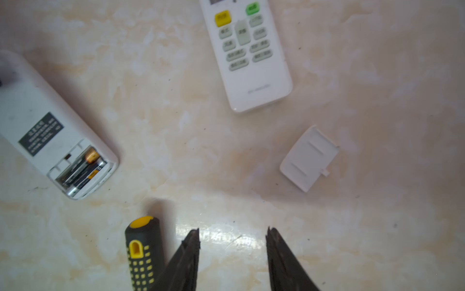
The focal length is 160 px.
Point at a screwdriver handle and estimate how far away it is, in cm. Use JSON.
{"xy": [142, 252], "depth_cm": 13.6}
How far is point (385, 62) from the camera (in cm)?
14.5
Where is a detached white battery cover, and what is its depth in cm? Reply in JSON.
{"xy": [309, 158], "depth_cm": 14.7}
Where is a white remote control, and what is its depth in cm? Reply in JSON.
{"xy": [50, 131], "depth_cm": 14.9}
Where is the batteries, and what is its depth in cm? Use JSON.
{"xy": [82, 168], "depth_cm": 15.0}
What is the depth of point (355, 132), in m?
0.15
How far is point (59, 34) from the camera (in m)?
0.17
